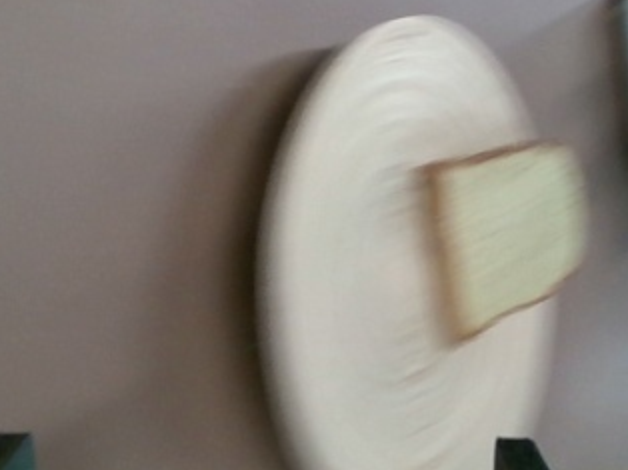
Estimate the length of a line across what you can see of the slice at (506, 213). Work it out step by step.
Actual size ~ 10.5 cm
Endpoints: (493, 151), (527, 306)
Size in the image = sqrt((527 - 493)**2 + (306 - 151)**2) = 159 px
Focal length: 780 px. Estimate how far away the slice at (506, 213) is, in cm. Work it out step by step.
Distance from the camera = focal length * actual size / size in the image = 780 * 10.5 / 159 = 51.5 cm
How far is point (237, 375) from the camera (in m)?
0.37
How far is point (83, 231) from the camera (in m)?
0.31
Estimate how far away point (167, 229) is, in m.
0.34
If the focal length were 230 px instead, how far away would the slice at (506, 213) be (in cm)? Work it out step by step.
Distance from the camera = focal length * actual size / size in the image = 230 * 10.5 / 159 = 15.2 cm
